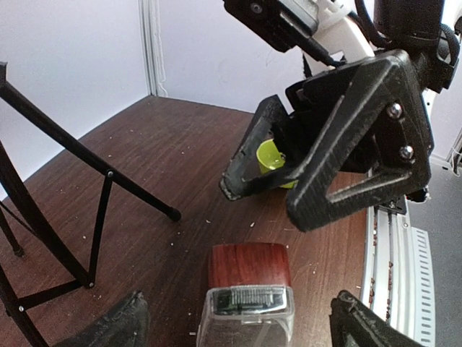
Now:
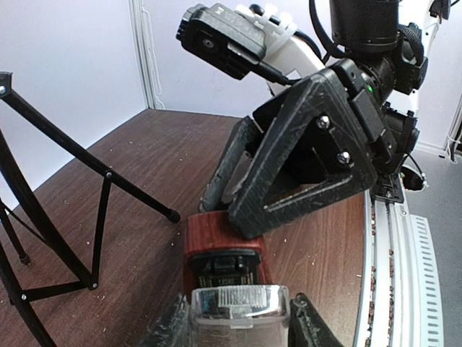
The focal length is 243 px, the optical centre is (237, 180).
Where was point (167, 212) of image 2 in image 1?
[167, 209]
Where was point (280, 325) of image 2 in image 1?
moved
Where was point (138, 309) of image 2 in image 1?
hidden
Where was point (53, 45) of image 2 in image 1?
[55, 26]
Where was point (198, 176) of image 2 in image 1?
[201, 171]
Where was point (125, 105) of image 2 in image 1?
[127, 90]
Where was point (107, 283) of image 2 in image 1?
[104, 282]
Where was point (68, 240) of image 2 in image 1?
[63, 233]
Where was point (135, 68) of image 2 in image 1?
[139, 53]
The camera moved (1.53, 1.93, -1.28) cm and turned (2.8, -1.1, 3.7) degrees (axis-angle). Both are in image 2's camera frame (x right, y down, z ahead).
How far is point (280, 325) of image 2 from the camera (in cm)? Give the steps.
Same point in image 1: it moved, so can't triangulate
Estimated depth ≈ 7.8 cm
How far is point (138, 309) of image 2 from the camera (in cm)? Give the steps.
Same point in image 1: hidden, so can't triangulate
Estimated depth ≈ 26.3 cm
